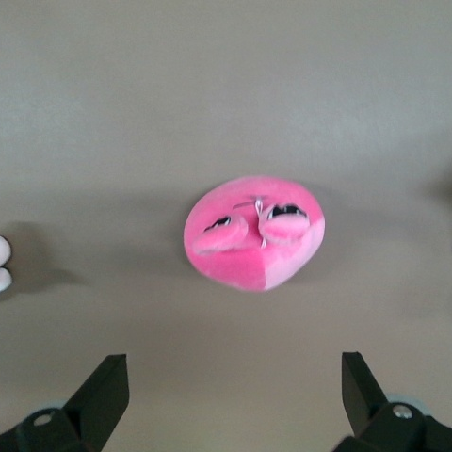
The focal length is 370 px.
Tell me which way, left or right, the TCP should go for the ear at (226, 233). Left, judging by the image.
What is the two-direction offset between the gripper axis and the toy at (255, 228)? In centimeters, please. You'd move 0.9 cm right and 3.0 cm up.
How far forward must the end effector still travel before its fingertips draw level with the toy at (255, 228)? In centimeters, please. Approx. 25.0 cm.
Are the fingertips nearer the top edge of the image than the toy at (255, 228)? No.
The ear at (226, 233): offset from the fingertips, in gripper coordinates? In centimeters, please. Shift 2.1 cm left, 2.9 cm up and 21.6 cm forward.
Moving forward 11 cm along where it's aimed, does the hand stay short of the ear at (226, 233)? Yes.
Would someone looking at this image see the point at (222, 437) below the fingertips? Yes.
